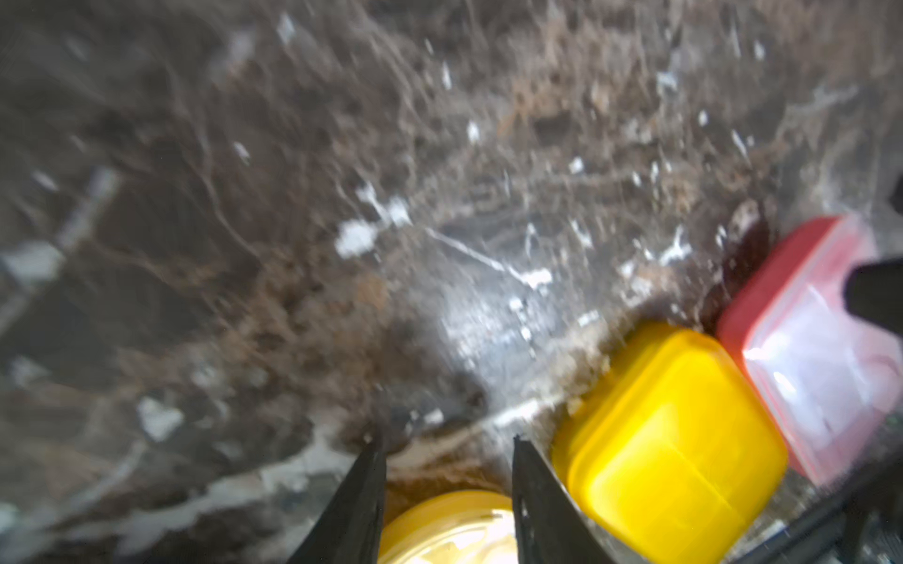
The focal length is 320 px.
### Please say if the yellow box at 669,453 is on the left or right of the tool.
right

